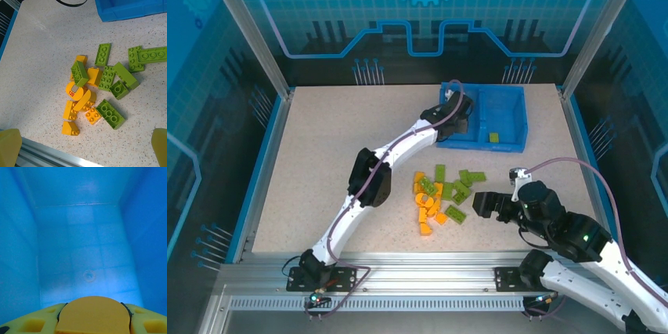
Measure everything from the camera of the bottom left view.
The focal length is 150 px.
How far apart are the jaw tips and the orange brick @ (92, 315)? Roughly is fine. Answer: approx 1 in
